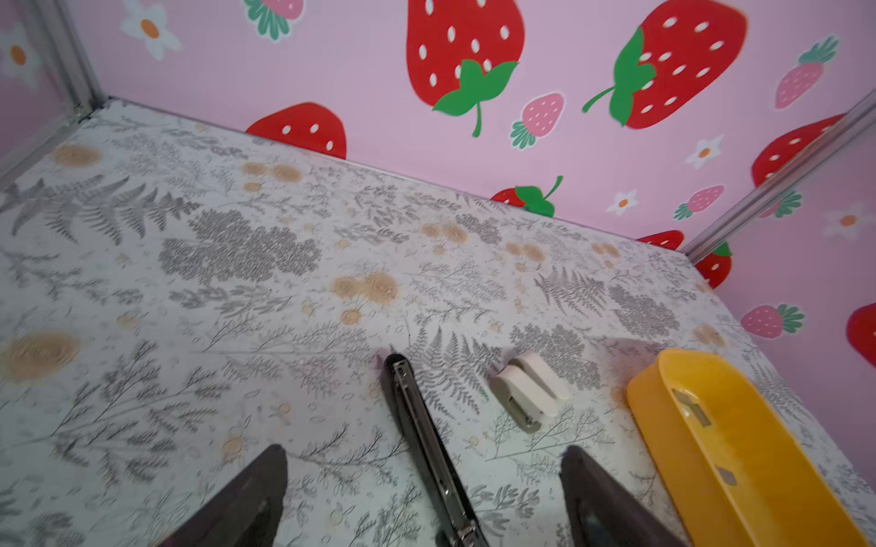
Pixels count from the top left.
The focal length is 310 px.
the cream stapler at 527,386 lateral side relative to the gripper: Right
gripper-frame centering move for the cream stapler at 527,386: Right by 0.108 meters; down by 0.139 meters
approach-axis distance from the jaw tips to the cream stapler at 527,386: 0.175 meters
